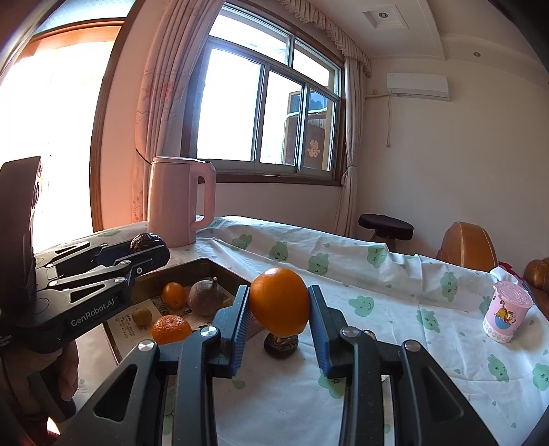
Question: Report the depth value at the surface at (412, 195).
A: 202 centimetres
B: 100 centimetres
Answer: A

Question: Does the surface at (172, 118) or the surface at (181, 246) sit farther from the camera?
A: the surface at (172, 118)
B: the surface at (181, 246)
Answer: A

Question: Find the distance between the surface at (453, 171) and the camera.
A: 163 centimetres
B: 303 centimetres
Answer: A

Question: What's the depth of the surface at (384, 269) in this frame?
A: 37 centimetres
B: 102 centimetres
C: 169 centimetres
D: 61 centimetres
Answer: A

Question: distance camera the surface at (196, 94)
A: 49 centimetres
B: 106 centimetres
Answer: B

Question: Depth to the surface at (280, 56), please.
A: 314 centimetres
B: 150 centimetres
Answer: B

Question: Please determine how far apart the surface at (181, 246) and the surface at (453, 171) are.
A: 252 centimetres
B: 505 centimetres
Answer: A

